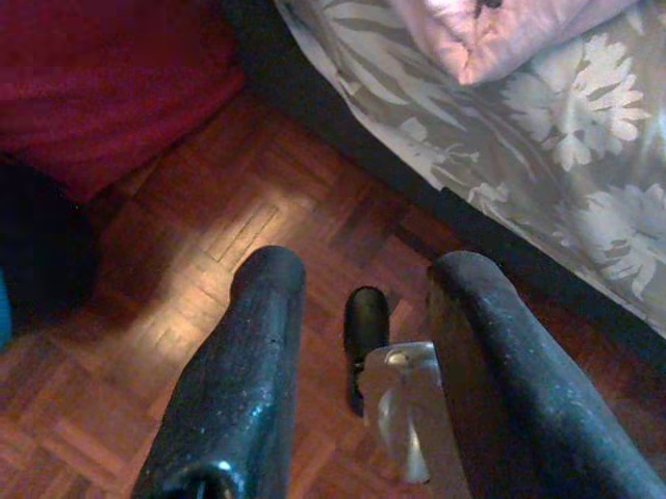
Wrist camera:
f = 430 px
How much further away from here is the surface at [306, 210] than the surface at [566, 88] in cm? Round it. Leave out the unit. 38
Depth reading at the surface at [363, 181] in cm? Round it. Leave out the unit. 69
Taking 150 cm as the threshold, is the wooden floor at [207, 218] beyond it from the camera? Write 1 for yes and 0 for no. 0
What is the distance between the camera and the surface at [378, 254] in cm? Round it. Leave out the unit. 68
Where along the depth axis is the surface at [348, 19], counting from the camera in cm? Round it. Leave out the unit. 36
